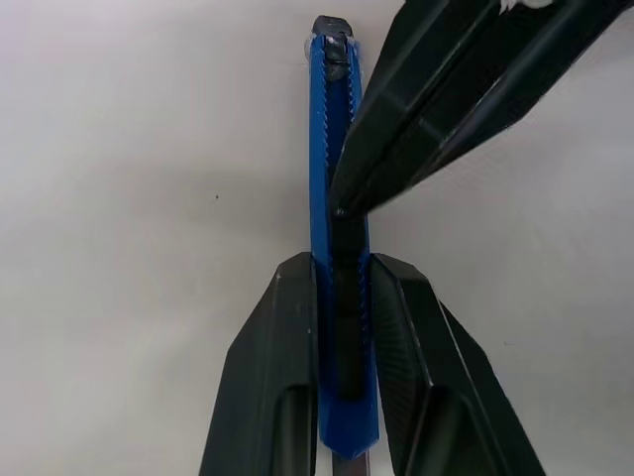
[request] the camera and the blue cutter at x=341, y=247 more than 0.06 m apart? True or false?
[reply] True.
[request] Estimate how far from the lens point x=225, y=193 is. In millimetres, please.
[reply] Depth: 107 mm.
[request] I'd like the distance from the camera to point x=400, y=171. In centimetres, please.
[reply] The depth is 7.7 cm.
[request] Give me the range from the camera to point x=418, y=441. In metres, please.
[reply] Roughly 0.064 m.
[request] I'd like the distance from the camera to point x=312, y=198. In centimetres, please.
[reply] Looks like 9.6 cm.
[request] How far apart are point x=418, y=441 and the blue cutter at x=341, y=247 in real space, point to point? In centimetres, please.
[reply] It comes to 4.3 cm.
